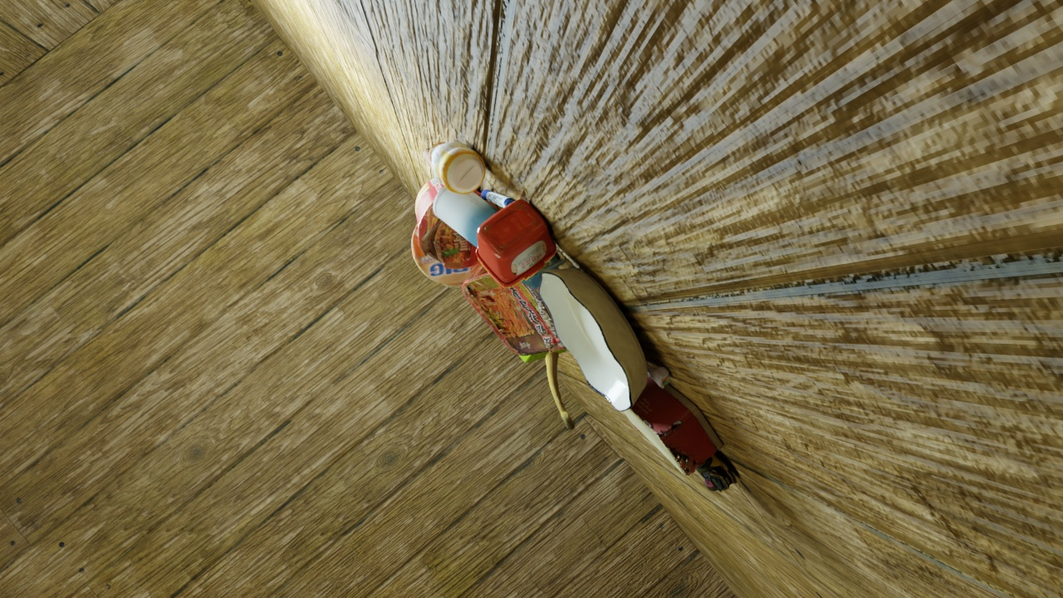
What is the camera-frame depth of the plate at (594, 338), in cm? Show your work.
Edge pixels: (547, 270), (633, 404)
Actual span parallel to the image plane ≈ 20.5 cm
Apparent span = √((633 - 547)² + (404 - 270)²) = 159 px
Focal length ≈ 760 px
Distance from the camera = focal length · actual span / apparent span = 760 · 20.5 / 159 = 98.0 cm
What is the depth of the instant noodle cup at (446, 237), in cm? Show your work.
Edge pixels: (478, 192), (448, 269)
Actual span parallel to the image plane ≈ 13.4 cm
Apparent span = √((478 - 448)² + (269 - 192)²) = 83 px
Distance from the camera = focal length · actual span / apparent span = 760 · 13.4 / 83 = 122.7 cm
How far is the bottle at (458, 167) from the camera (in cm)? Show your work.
Edge pixels: (431, 167), (485, 167)
Actual span parallel to the image plane ≈ 7.4 cm
Apparent span = 485 - 431 = 54 px
Distance from the camera = focal length · actual span / apparent span = 760 · 7.4 / 54 = 104.1 cm
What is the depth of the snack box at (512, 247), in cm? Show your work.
Edge pixels: (483, 266), (545, 219)
Actual span parallel to the image plane ≈ 9.8 cm
Apparent span = √((545 - 483)² + (266 - 219)²) = 78 px
Distance from the camera = focal length · actual span / apparent span = 760 · 9.8 / 78 = 95.5 cm
